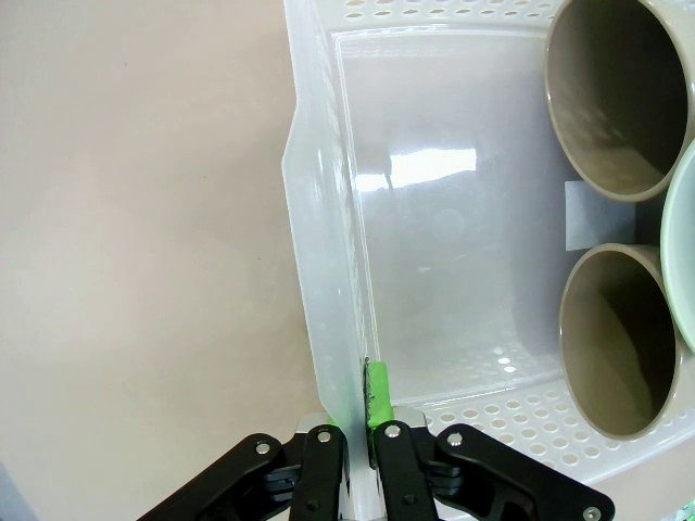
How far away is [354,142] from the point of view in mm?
177

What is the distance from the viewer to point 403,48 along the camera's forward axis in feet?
0.547

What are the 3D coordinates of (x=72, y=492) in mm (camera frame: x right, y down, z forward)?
(-271, 223, 272)

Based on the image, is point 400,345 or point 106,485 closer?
point 400,345

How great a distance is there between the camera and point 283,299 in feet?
0.678

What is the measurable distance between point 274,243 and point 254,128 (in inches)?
2.37

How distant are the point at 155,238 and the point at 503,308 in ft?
0.633

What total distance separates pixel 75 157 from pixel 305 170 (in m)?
0.189

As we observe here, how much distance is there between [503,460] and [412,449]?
2.4 cm

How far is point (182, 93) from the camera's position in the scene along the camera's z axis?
0.185 metres

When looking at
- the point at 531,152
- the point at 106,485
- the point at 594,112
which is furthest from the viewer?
the point at 106,485

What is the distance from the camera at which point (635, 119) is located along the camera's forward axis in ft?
0.461

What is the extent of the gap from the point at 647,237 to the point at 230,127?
0.233 meters

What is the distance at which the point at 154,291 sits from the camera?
21.2cm

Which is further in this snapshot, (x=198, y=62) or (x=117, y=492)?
(x=117, y=492)

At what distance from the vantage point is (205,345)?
0.217 metres

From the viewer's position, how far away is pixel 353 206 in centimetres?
18.3

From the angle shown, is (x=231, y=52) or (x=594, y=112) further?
(x=231, y=52)

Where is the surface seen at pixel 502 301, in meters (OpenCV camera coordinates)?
(0.080, 0.018, 0.192)

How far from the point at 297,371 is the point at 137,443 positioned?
0.148 meters

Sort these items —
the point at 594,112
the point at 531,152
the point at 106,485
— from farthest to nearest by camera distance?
the point at 106,485 > the point at 531,152 > the point at 594,112

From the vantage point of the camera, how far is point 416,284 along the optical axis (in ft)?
0.630

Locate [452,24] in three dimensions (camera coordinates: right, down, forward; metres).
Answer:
(0.051, -0.117, 0.161)
